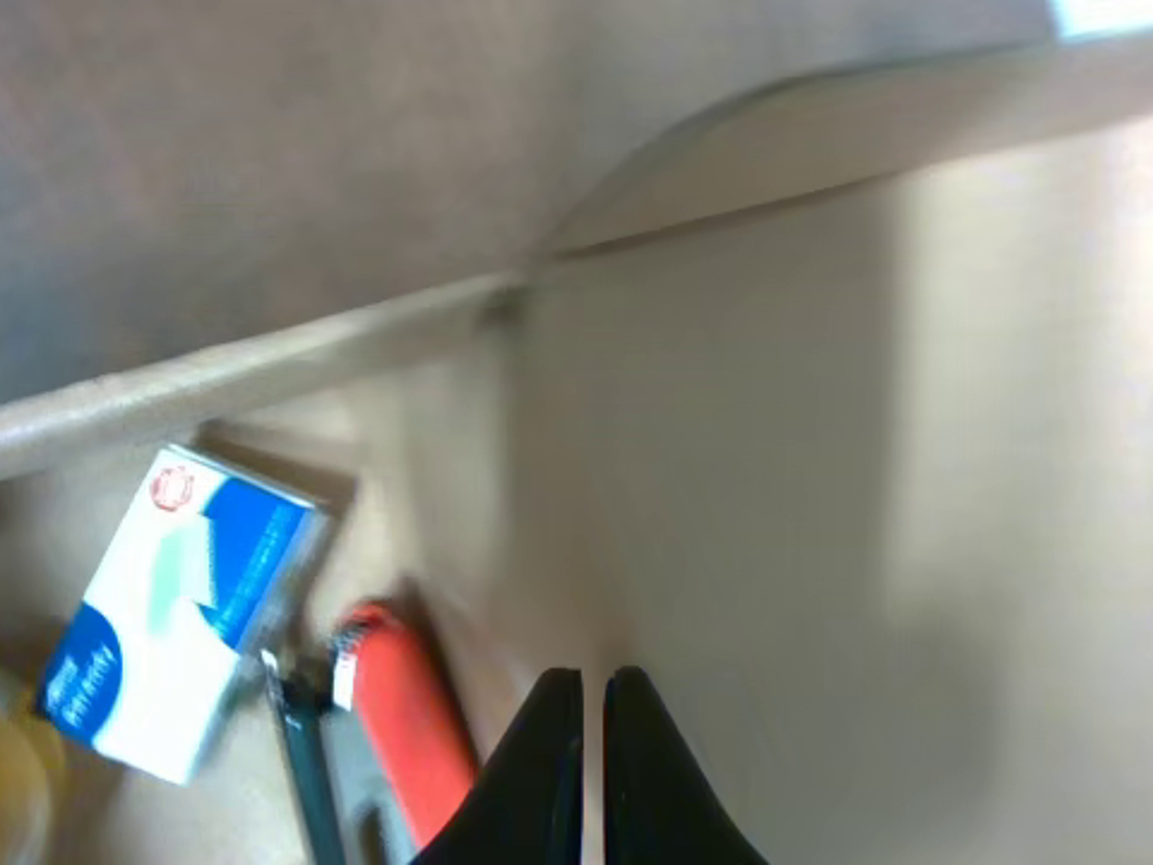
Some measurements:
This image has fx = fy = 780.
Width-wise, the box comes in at 34 millimetres.
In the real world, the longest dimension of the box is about 61 millimetres.
